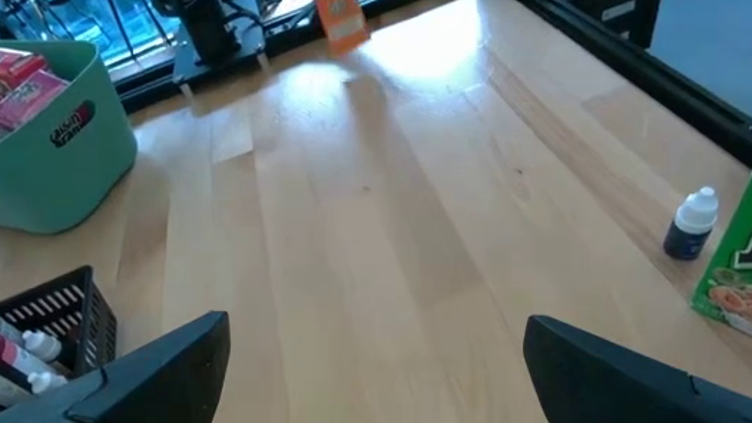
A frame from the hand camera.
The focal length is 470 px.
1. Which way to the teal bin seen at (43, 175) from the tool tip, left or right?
Left, I think.
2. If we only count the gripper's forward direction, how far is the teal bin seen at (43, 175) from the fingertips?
12.9 inches in the pointing direction.
